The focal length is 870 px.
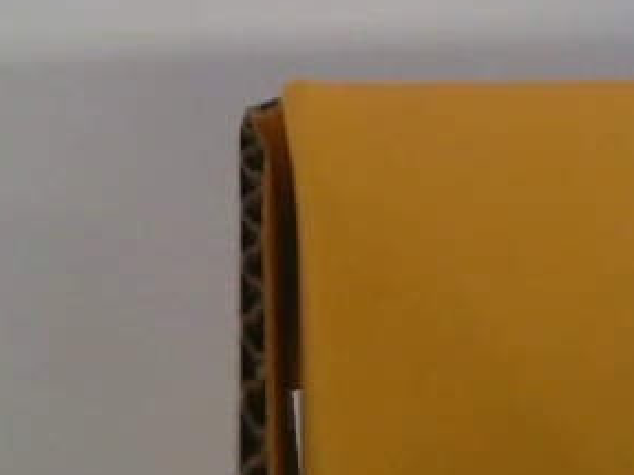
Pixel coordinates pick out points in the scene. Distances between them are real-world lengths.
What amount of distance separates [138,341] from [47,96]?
87 millimetres

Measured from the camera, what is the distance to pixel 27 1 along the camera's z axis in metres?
0.29

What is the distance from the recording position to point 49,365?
0.757ft

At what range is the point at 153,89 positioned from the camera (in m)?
0.29

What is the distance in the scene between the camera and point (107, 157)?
267 mm

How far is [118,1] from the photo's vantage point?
0.30 m

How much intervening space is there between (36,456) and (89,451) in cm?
1.3

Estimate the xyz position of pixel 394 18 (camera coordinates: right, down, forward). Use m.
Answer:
(0.030, -0.085, 0.336)

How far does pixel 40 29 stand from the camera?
284 mm

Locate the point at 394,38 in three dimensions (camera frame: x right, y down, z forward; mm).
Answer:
(29, -76, 330)

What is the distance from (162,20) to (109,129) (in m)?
0.05

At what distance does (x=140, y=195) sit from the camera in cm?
26.5

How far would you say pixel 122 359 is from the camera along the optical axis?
0.24m

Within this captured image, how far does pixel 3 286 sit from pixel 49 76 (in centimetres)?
7.6

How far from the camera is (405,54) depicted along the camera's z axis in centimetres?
32.7

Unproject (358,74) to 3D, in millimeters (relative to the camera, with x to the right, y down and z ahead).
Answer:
(15, -60, 316)
